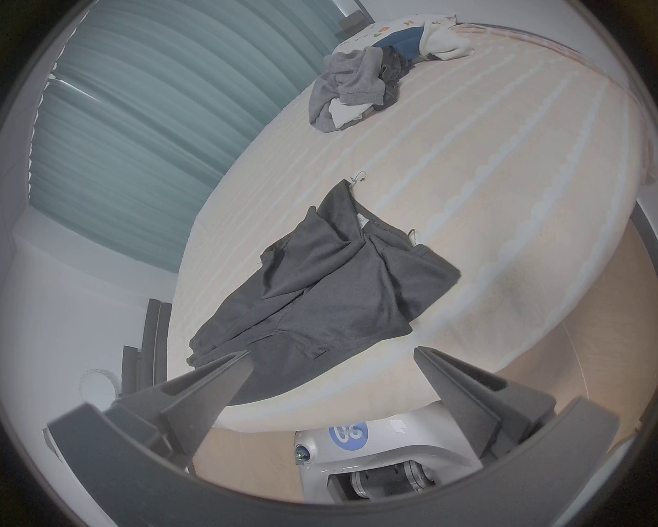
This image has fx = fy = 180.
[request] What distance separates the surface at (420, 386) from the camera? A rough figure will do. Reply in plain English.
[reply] 13 cm.
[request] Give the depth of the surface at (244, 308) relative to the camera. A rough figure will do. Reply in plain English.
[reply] It's roughly 31 cm from the lens.
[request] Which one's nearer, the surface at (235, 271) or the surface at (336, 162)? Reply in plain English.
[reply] The surface at (336, 162), by the look of it.
